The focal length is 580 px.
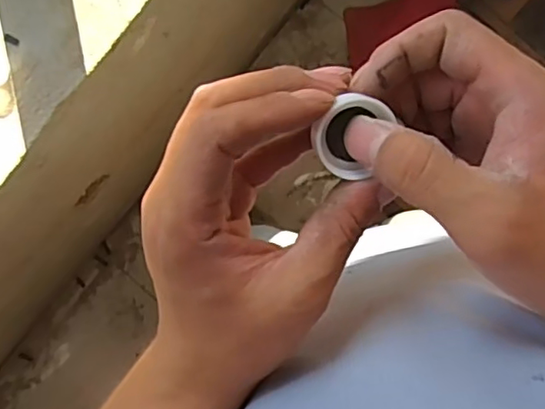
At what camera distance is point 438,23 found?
0.221 m

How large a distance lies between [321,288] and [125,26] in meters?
0.487

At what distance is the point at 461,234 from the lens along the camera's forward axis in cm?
20.0

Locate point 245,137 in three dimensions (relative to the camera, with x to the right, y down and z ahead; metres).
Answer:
(-0.010, -0.025, 0.213)

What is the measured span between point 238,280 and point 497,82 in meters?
0.122

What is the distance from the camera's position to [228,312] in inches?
9.12

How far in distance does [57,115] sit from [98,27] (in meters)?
0.109

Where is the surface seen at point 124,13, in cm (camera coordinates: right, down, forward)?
(-16.2, -20.9, 62.0)

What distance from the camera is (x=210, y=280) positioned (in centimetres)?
22.7

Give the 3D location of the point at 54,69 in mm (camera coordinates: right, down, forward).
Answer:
(-241, -150, 629)

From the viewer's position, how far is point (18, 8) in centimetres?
62.2

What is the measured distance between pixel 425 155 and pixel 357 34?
120.7 cm

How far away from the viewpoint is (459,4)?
1.292 metres

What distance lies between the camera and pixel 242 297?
230 millimetres

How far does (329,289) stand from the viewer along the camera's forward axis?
0.769 feet

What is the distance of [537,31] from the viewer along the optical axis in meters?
1.325
